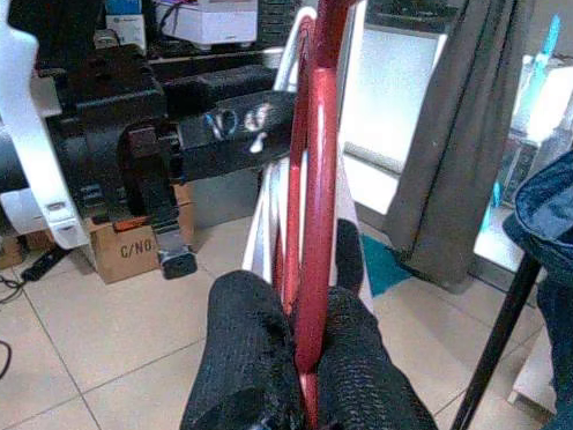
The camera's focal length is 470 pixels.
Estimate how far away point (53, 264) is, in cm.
148.0
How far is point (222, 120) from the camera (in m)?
0.155
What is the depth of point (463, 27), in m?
1.100
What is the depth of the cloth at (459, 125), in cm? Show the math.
Real span ≈ 21.7 cm
Edge pixels: (421, 115), (505, 139)
Span in the image = √((505 − 421)² + (139 − 115)²) = 87 px
Depth = focal length × real span / span in the image = 470 × 21.7 / 87 = 117.2 cm
